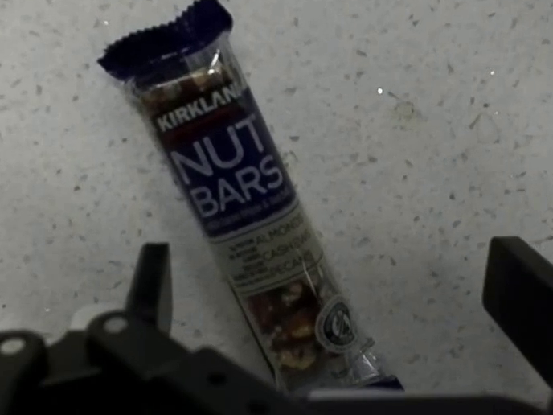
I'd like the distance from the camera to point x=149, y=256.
0.145 m
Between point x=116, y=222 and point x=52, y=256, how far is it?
0.029 m
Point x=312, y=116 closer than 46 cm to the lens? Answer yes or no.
yes
